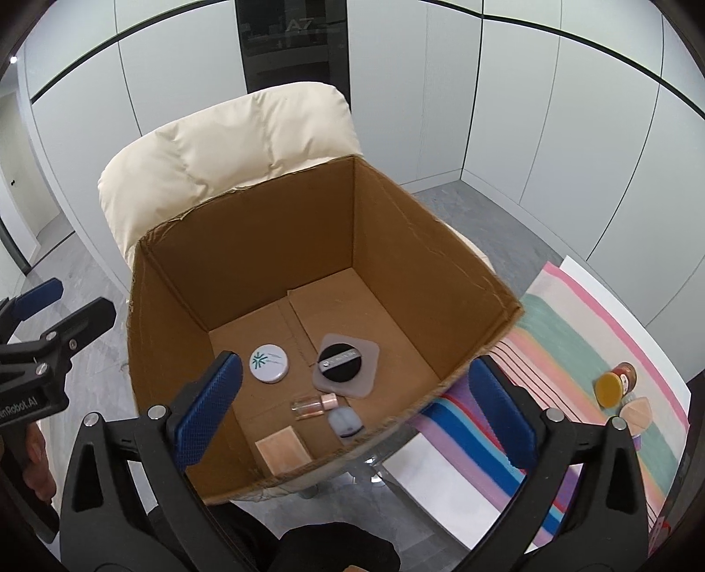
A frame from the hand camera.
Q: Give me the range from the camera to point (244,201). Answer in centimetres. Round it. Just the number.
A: 29
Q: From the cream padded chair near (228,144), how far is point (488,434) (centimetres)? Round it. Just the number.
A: 60
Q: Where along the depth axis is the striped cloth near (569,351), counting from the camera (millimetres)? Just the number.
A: 317
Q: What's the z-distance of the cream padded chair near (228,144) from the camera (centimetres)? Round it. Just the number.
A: 41
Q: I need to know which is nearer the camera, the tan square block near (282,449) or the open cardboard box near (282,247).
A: tan square block
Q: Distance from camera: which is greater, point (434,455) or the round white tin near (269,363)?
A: round white tin near (269,363)
